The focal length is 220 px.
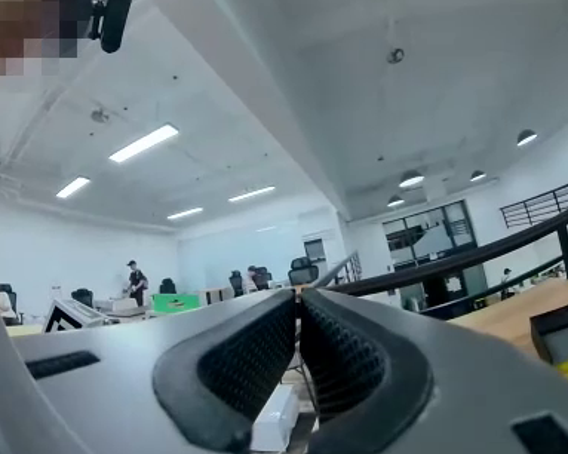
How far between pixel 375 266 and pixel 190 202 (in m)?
5.73

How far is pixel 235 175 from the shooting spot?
5640 mm

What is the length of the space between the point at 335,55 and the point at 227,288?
5.90m

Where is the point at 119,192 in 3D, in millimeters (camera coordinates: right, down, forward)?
(-4464, -766, 5350)

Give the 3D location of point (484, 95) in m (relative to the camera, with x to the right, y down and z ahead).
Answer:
(4.127, -2.488, 3.077)

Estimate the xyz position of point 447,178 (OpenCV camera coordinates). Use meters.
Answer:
(4.906, -1.270, 5.695)

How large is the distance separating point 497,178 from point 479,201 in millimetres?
1078

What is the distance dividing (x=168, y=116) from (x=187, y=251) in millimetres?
4435

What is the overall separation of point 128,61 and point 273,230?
4895mm

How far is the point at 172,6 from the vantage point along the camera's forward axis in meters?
0.57

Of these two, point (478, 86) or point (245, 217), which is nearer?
point (478, 86)

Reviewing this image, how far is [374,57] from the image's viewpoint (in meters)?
2.33

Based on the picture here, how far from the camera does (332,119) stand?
3668 mm

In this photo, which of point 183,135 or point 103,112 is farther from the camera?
point 183,135

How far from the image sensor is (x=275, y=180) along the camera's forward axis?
617.2 centimetres

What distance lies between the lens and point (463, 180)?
18.371 feet

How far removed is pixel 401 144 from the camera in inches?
188.16

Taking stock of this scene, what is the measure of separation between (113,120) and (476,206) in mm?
8998

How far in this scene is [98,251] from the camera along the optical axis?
5163mm

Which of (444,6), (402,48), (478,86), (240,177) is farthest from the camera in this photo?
(240,177)

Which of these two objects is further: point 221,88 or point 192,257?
point 192,257

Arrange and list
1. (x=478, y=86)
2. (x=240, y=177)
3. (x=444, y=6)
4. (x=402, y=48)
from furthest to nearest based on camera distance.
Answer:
(x=240, y=177) → (x=478, y=86) → (x=402, y=48) → (x=444, y=6)

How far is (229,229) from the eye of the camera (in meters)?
6.40
